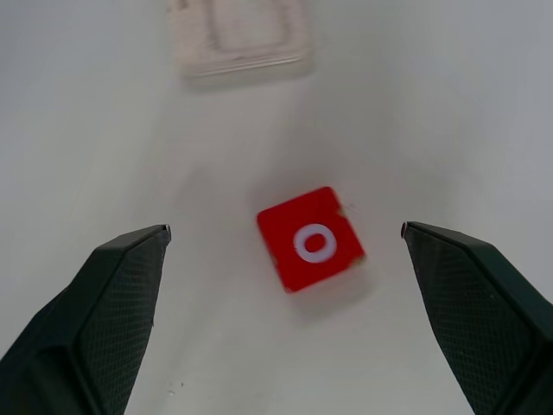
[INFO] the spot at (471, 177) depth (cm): 14.4
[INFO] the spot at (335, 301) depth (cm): 12.7
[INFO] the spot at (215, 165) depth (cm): 14.6
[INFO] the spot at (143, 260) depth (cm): 8.3
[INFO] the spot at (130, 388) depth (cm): 7.5
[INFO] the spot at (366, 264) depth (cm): 12.9
